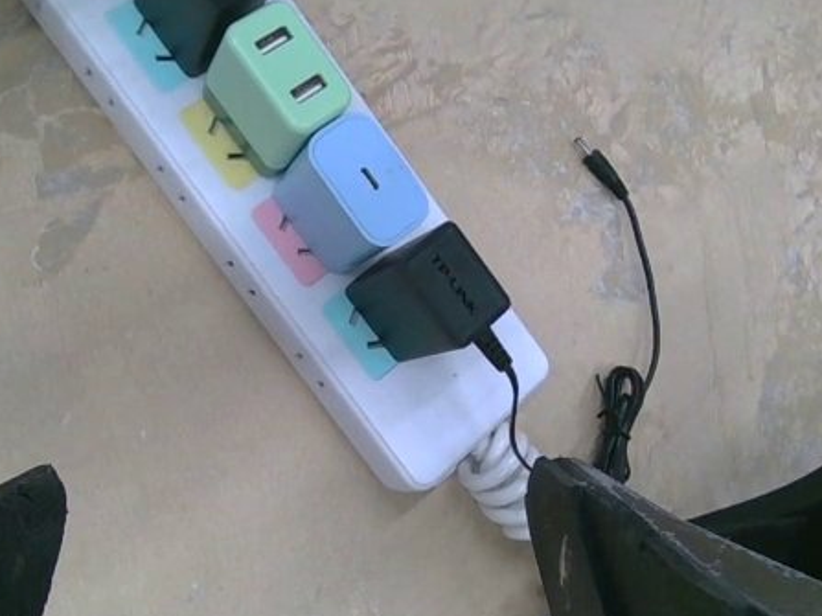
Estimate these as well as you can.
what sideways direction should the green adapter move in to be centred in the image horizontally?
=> right
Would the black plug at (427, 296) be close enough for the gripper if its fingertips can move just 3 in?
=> no
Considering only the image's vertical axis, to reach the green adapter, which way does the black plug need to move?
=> up
